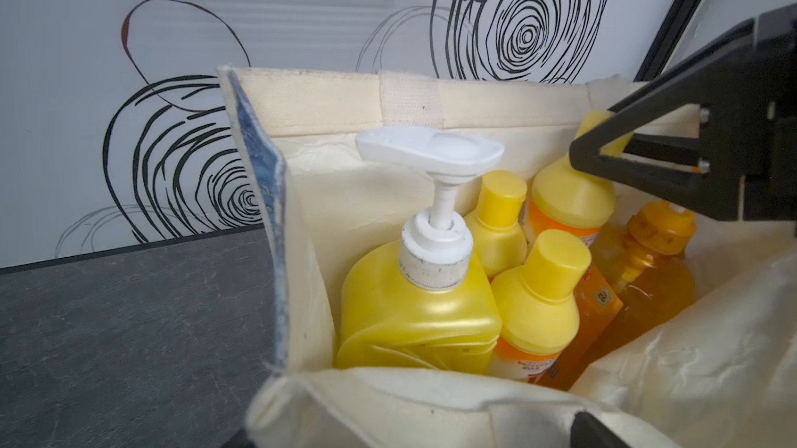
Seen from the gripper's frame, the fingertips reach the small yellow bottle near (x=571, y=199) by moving 4 inches to the right, 1 inch up and 5 inches forward.
